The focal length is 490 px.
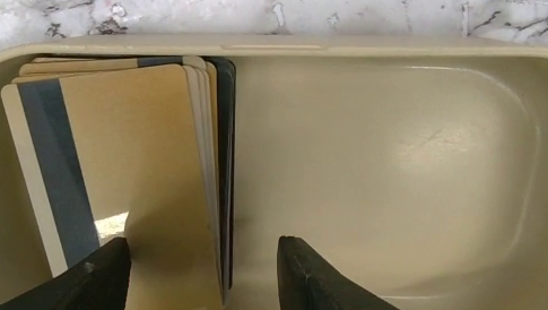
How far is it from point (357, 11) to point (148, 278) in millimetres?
106

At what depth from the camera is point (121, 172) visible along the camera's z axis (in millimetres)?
139

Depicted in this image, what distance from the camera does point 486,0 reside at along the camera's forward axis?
0.158 metres

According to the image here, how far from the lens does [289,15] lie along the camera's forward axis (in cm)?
15.9

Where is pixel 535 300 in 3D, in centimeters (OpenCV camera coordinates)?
(8.4, 4.7, 16.3)

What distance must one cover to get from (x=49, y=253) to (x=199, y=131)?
0.064 meters

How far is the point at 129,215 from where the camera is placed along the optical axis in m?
0.143

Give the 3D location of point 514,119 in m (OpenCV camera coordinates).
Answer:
(0.077, -0.011, 0.166)

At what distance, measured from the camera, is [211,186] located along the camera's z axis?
0.466ft

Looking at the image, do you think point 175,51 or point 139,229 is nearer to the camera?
point 175,51

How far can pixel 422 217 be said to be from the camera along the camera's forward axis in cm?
17.6

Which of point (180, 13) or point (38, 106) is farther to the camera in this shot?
point (180, 13)

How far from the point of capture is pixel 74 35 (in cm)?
16.1

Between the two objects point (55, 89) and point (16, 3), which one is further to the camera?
point (16, 3)

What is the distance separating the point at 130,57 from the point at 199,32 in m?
0.034

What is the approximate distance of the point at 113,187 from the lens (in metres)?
0.140

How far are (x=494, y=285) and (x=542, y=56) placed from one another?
0.090 meters

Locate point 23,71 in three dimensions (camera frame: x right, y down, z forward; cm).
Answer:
(-7.1, -2.4, 13.4)

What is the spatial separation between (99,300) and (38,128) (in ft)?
0.193

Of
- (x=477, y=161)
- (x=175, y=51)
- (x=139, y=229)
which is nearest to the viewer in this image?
(x=175, y=51)

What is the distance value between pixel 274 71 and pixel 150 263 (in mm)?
73

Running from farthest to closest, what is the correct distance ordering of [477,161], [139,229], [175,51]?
[477,161], [139,229], [175,51]

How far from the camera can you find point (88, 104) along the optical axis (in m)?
0.133
